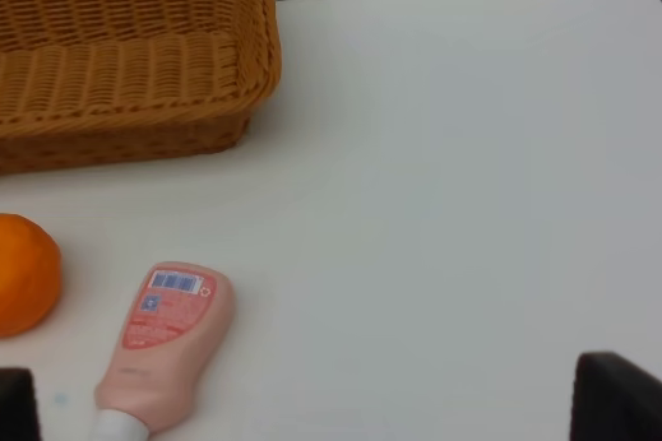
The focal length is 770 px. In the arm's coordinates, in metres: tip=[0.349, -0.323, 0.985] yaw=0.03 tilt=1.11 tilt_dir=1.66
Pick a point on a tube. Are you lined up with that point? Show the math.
Tube: at (162, 354)
Going straight down, the gripper lands: below the image
Offset right in the image ≈ -0.085 m
Offset up in the image ≈ 0.138 m
Image right, in the arm's axes = (cos(yaw), sin(yaw)) = (cos(0.03), sin(0.03)) = (1.000, 0.030)
Image up, in the arm's axes = (-sin(yaw), cos(yaw)) = (-0.030, 1.000)
Move = offset right · image right + offset up · image up = -0.085 · (1.000, 0.030) + 0.138 · (-0.030, 1.000) = (-0.089, 0.135) m
New position = tip + move = (0.349, -0.323) + (-0.089, 0.135) = (0.260, -0.188) m
Length of the move = √((-0.089)² + 0.135²) = 0.162 m
Lined up (within 0.02 m)? 0.162 ≥ 0.02, so no
